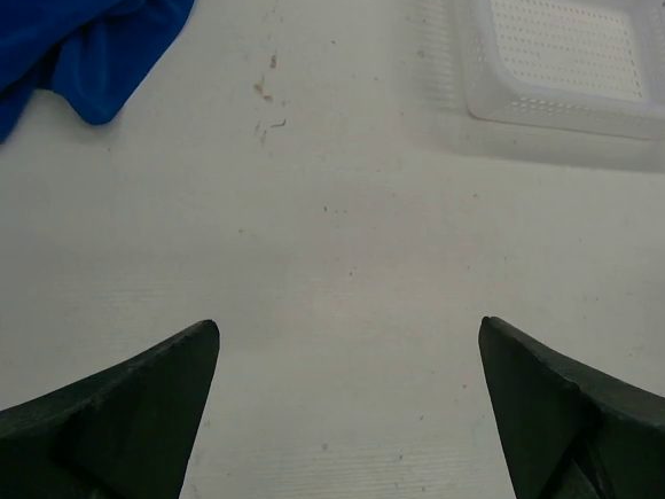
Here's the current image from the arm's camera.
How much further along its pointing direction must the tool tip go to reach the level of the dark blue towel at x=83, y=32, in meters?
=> 0.278
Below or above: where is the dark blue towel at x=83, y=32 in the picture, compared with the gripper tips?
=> above
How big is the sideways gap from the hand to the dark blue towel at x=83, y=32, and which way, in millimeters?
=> left: 218
